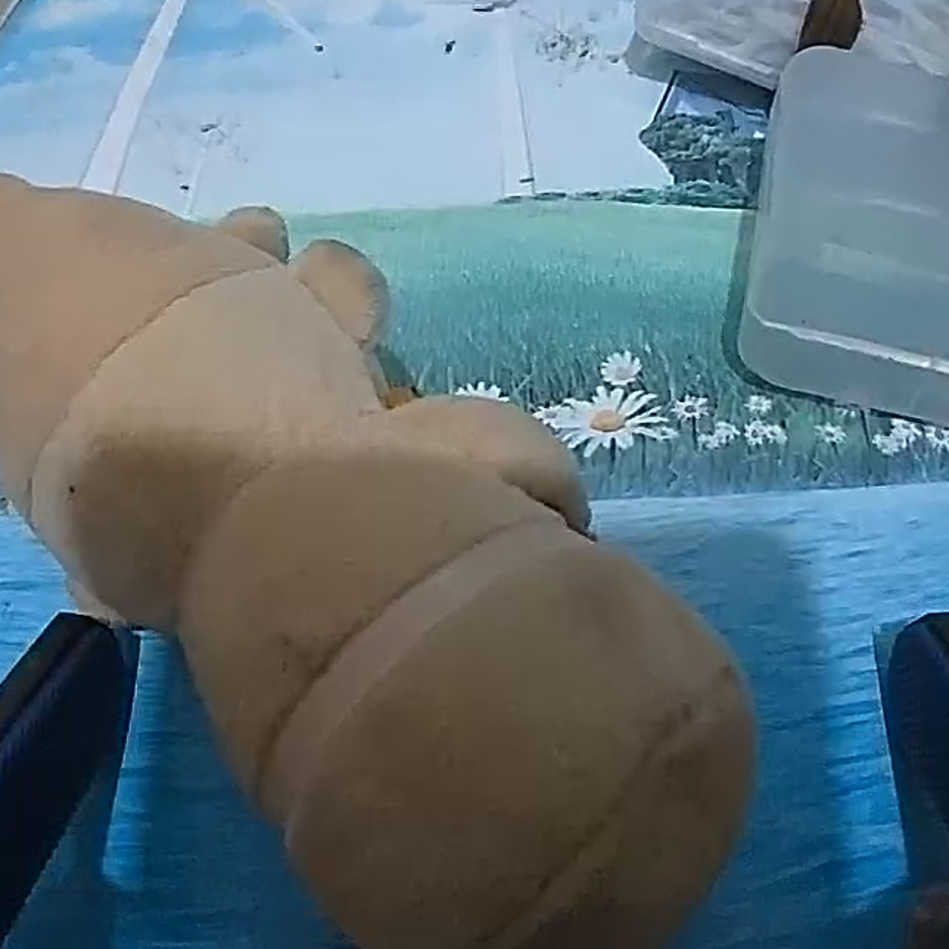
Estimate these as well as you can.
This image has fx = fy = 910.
Q1. Range to the beige plush toy? Don't use digits.
A1. eight centimetres

Q2. The beige plush toy: how wide? Don't use digits.
A2. four centimetres

Q3. Could you work out the distance between the beige plush toy @ (379, 556) and the picture-printed table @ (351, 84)? Don't use digits.
A3. fourteen centimetres

Q4. What distance is the picture-printed table from the camera at? Don't use digits.
A4. nineteen centimetres

